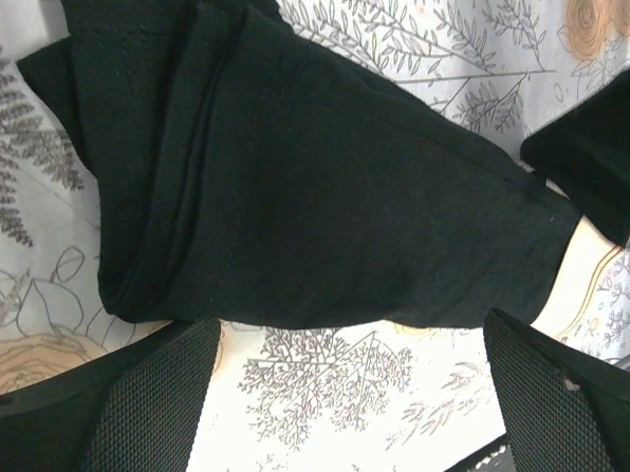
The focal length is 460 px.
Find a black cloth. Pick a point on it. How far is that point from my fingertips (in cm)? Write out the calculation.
Where the fingertips would meet: pixel (351, 315), depth ~ 14.9 cm
Black cloth: pixel (311, 208), depth ~ 15.1 cm
Forward = object depth - fingertip depth = 15.1 - 14.9 = 0.2 cm
Right of the fingertips ~ -1.4 cm
Down from the fingertips ~ -3.5 cm
Total distance = sqrt(forward**2 + right**2 + down**2) = sqrt(0.2**2 + (-1.4)**2 + (-3.5)**2) = 3.8 cm
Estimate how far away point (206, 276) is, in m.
0.135
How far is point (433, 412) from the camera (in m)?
0.232
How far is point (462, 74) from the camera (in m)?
0.193
